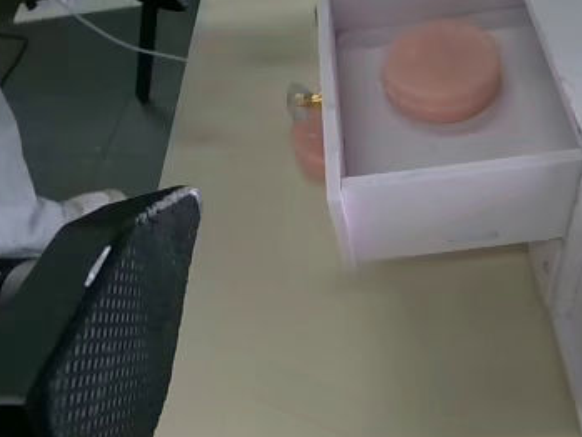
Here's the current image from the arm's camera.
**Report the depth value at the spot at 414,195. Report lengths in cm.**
22.7 cm

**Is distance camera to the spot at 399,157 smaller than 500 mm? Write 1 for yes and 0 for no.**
1

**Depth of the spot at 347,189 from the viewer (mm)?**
224 mm

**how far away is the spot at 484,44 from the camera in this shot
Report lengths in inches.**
11.3 in

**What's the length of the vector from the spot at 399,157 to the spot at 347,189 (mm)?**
62 mm

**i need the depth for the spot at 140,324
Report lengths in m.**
0.081 m

